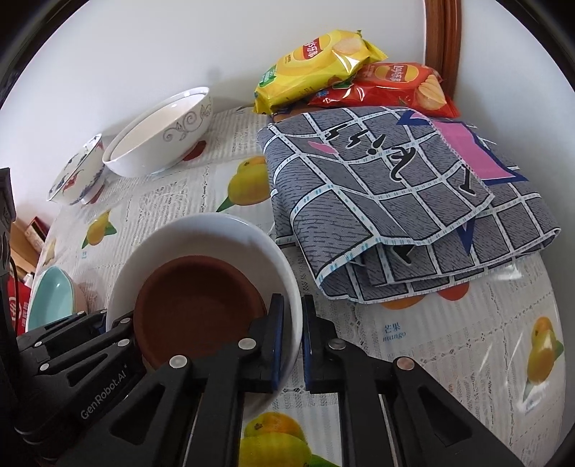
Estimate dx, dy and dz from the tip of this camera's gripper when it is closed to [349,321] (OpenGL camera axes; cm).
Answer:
(3.6, -1.4, -0.9)

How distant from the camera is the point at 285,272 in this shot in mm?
102

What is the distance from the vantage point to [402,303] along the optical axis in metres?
0.137

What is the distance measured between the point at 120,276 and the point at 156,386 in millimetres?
95

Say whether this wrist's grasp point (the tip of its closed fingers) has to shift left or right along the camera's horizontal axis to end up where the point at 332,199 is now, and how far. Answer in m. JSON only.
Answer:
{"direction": "right", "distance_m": 0.020}

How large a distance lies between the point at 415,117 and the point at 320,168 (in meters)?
0.132

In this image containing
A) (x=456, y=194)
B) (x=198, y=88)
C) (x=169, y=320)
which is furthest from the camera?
(x=198, y=88)

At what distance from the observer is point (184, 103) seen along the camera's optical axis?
0.974 ft

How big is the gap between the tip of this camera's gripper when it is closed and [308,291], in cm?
2.6

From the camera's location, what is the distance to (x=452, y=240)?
13.3 cm

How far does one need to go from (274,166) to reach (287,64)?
0.207m

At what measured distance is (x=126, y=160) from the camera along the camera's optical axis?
0.204 meters

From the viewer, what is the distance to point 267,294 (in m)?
0.126

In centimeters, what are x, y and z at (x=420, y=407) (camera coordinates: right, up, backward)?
(3.8, -4.8, -4.4)

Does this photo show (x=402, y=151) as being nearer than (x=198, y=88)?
Yes

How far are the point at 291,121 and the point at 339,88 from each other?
0.389ft

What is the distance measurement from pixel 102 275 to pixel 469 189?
395mm

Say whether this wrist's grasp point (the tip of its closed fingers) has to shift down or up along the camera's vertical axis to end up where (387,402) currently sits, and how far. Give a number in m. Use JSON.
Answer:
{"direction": "down", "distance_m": 0.020}

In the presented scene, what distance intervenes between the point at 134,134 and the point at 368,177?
1.296 ft

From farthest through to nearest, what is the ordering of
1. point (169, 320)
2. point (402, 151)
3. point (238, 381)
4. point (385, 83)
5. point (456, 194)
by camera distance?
point (385, 83), point (402, 151), point (456, 194), point (169, 320), point (238, 381)

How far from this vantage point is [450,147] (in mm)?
153

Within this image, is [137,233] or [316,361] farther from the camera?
[137,233]

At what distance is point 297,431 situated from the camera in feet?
0.345

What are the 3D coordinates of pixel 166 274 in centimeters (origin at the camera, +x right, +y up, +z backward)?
(-7.2, -1.7, -11.2)

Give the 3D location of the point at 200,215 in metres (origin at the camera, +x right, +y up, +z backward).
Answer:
(-0.056, 0.018, -0.126)

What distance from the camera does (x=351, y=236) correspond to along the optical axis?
9.6 cm
